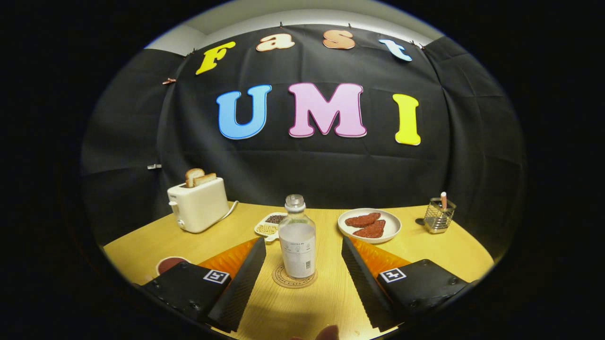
Question: Depth of the spot at pixel (354, 88) from the viewer? Reply in plain English.
Answer: Its depth is about 58.5 centimetres.

Question: What's the distance from my viewpoint to the toaster located at (199, 204)? Reply in plain English.
Answer: The depth is 38.7 centimetres.

Question: the depth at the round coaster located at (293, 277)? Reply in plain English.
Answer: 22.0 centimetres.

Question: Say how far the toaster located at (199, 204) is from the round coaster located at (293, 277). Reply in plain English.
Answer: The distance is about 36.6 centimetres.

Question: nearer the camera? the white plate located at (392, 225) or the spot at pixel (272, 70)
Reply in plain English.
Answer: The white plate located at (392, 225) is closer to the camera.

